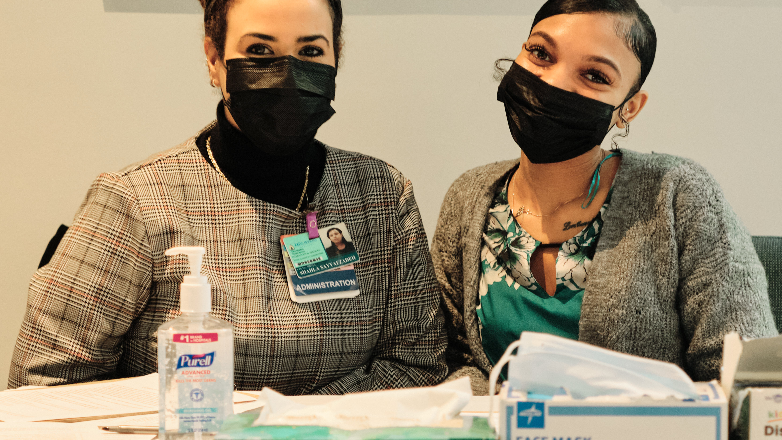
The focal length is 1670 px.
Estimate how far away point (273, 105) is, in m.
1.991
